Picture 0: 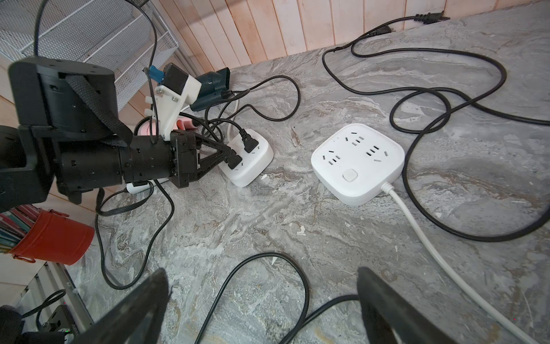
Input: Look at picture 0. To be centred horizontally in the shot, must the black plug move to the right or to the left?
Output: Left.
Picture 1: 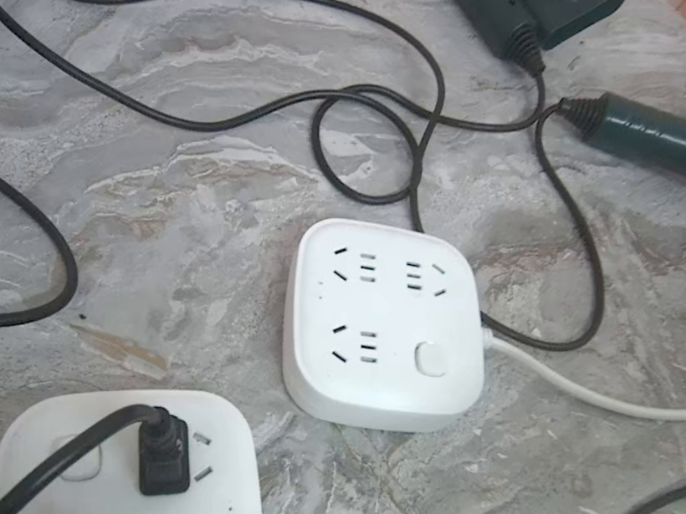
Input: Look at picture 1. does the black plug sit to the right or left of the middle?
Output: Left.
